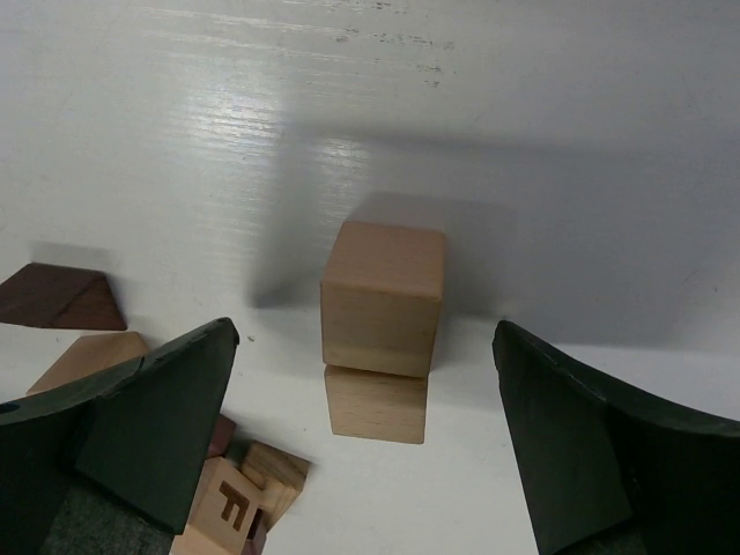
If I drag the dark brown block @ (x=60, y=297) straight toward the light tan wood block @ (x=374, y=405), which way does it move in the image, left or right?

Right.

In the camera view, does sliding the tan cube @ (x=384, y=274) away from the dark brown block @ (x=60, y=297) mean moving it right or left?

Right.

